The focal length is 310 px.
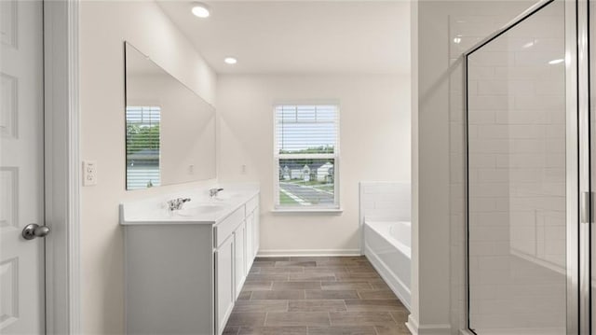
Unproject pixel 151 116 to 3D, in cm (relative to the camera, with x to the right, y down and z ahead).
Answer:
(-111, -39, 232)

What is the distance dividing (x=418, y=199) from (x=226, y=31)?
2231 millimetres

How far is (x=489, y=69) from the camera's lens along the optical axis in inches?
72.8

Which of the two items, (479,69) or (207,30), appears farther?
(207,30)

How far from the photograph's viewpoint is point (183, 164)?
293 cm

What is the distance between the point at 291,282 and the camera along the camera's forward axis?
316cm

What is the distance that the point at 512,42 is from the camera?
171 centimetres

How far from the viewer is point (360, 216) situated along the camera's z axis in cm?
412

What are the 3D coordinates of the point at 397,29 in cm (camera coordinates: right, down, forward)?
(91, -127, 283)

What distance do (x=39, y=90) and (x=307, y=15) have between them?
1.95 metres

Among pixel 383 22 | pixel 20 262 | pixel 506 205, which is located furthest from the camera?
pixel 383 22

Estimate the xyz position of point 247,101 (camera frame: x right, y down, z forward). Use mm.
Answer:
(-686, -893, 4145)

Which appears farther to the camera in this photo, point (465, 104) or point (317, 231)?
point (317, 231)

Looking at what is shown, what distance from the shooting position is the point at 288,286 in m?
3.06

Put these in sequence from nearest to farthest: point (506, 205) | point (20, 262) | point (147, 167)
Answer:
point (20, 262), point (506, 205), point (147, 167)

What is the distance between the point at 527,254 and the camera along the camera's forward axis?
1.63 m

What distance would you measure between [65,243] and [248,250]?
1.92m

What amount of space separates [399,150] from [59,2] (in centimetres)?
375

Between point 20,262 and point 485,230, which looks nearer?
point 20,262

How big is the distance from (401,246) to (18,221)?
2772 mm

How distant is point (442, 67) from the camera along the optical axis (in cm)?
206

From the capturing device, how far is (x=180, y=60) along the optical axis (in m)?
2.86

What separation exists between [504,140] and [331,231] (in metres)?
2.68
